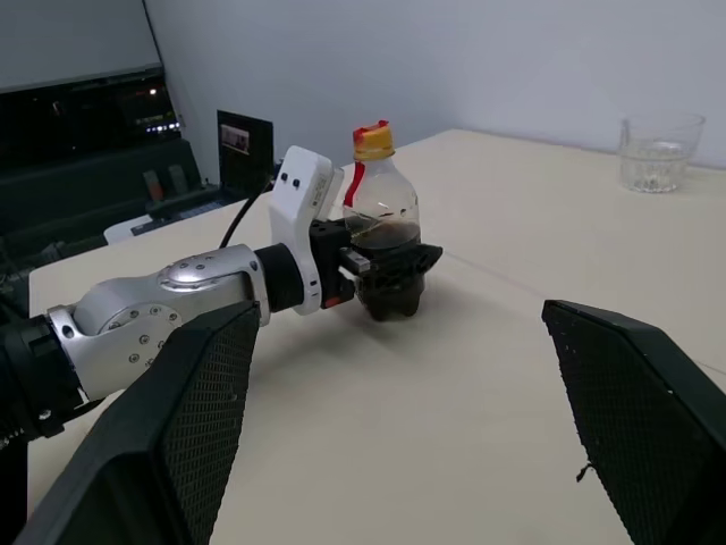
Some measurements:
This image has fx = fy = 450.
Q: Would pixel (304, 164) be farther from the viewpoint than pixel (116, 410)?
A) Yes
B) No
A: A
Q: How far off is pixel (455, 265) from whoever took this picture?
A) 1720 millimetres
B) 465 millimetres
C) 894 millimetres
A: B
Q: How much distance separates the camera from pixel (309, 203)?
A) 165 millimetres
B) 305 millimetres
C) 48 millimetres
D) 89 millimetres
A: B
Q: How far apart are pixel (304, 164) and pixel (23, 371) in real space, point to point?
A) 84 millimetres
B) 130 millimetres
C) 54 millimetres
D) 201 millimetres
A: D
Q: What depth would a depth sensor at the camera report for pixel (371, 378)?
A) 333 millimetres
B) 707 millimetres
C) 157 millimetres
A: A
